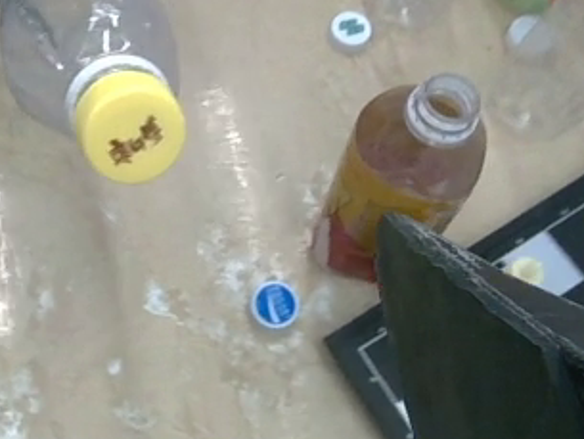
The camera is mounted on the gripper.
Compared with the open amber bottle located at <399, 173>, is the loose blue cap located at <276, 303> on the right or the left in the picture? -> left
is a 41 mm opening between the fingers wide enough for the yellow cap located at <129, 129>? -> yes
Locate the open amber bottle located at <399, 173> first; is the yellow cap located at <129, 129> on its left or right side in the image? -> left
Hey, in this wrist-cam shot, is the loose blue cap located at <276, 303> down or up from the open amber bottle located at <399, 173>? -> down
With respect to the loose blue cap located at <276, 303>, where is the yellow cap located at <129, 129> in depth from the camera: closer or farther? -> closer
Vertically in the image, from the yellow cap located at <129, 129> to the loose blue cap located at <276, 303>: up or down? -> down
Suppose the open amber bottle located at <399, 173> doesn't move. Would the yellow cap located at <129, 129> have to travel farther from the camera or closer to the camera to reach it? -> farther
